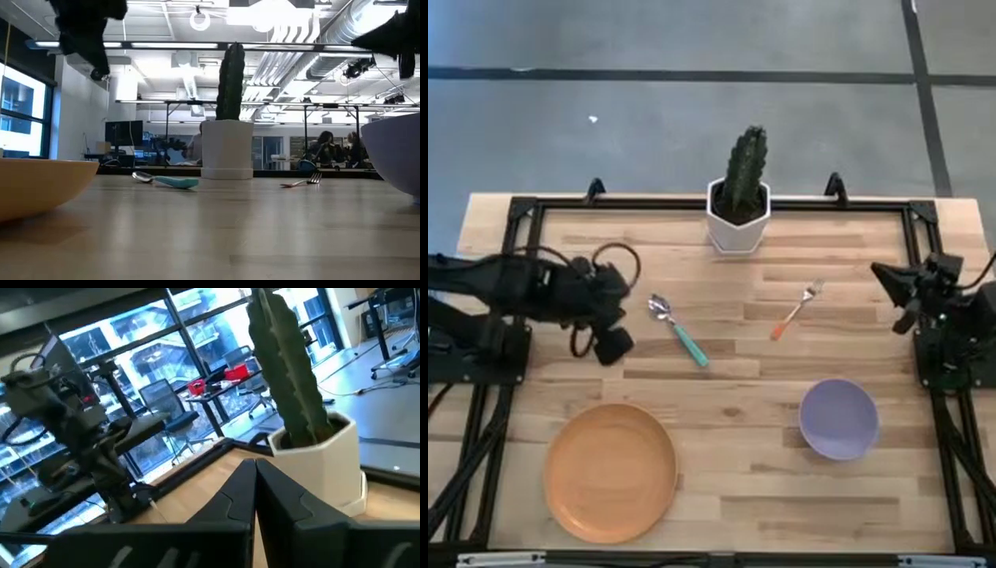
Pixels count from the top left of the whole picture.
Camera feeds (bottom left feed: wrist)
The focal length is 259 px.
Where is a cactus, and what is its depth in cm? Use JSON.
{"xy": [288, 376], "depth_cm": 36.0}
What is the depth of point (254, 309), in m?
0.34
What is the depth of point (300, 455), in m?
0.37
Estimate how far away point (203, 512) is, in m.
0.06
